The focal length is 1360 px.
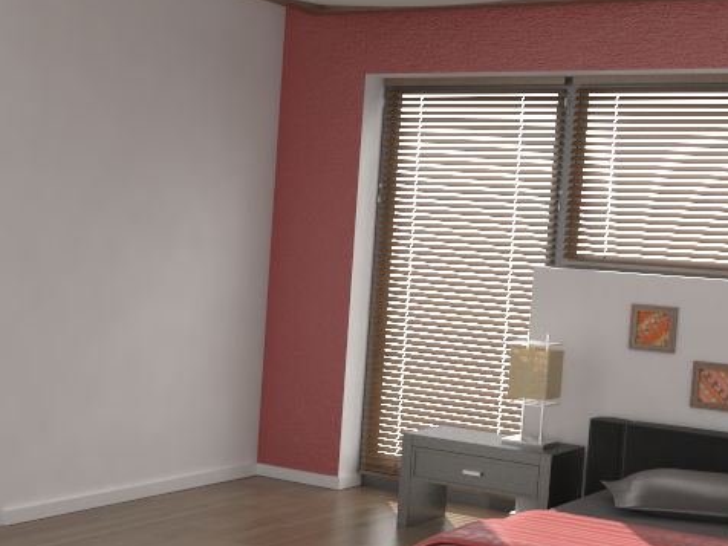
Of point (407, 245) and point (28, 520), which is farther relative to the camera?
point (407, 245)

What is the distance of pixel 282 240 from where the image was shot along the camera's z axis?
7.08 metres

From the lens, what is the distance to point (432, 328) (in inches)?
270

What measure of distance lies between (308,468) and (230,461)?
1.33ft

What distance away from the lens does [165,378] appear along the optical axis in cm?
640

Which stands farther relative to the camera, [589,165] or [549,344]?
[589,165]

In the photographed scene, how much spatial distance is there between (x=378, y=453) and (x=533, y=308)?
125cm

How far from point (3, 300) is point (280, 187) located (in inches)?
80.5

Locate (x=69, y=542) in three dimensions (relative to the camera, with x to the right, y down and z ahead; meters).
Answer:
(-1.17, 1.07, 5.29)

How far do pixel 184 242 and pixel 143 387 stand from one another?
2.40ft

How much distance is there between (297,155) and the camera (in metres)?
7.04

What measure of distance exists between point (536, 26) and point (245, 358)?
219 cm

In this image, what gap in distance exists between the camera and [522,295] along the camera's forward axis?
6.62m

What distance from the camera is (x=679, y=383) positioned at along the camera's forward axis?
597 cm

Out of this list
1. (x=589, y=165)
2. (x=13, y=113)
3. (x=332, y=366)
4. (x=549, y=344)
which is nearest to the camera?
(x=13, y=113)

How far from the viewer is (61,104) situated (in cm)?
563

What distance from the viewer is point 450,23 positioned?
21.7 ft

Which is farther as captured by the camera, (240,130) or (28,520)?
(240,130)

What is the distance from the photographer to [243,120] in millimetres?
6817

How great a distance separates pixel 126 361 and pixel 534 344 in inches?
73.5

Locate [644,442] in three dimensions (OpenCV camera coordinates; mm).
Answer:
(1176, 718, 5844)

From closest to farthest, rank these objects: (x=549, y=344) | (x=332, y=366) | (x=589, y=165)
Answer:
(x=549, y=344), (x=589, y=165), (x=332, y=366)

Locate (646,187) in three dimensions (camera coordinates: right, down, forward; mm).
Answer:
(1287, -391, 6399)
